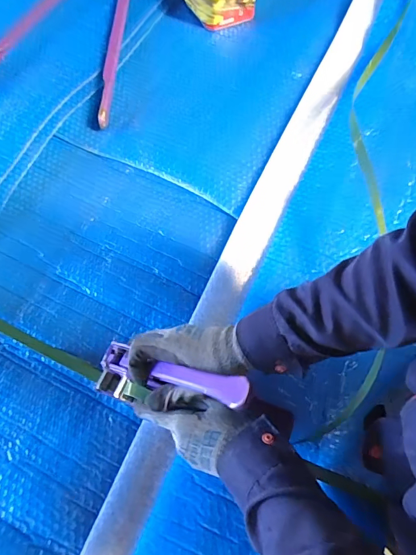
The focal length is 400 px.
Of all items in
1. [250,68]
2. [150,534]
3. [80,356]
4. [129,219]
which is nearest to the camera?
[150,534]

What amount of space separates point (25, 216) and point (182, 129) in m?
0.30

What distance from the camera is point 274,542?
34.3 cm

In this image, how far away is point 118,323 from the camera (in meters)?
0.58

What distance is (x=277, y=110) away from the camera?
2.339 feet

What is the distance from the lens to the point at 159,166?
680mm

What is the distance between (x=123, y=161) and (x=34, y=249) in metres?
0.21

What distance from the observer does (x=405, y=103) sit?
0.68 meters

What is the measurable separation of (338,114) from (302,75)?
107mm

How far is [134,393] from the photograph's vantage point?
49.1 centimetres

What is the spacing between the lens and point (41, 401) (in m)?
0.54

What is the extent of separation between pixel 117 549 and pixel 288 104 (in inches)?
28.10

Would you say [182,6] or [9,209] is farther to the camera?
[182,6]

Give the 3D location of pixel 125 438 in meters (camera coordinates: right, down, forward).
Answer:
(-0.104, 0.204, 0.516)

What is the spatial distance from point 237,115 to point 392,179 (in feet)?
0.93

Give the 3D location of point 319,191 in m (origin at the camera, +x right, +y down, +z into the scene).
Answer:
(0.174, -0.135, 0.630)

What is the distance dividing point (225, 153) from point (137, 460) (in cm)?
47.8

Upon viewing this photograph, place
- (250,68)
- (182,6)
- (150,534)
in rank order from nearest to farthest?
(150,534)
(250,68)
(182,6)

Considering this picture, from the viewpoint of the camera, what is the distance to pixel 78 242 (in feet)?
2.10

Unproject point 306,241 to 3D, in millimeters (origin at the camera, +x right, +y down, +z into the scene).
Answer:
(147, -54, 602)

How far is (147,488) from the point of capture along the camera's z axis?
0.49 metres

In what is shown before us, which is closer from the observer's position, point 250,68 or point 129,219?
point 129,219

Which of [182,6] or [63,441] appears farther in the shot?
[182,6]
